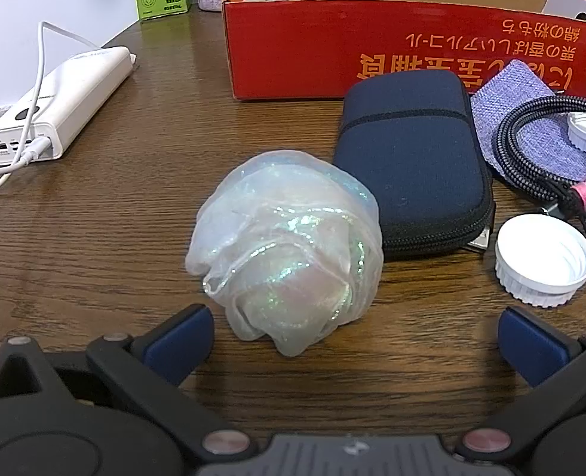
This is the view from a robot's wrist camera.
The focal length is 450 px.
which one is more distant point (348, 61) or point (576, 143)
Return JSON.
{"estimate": "point (348, 61)"}
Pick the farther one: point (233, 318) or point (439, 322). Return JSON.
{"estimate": "point (439, 322)"}
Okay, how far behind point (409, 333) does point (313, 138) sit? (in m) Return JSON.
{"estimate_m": 0.10}
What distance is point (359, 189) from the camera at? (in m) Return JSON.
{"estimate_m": 0.14}
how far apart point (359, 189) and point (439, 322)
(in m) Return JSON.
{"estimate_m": 0.06}
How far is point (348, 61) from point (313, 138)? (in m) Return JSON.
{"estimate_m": 0.06}
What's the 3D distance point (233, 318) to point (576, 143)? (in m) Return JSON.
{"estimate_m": 0.21}
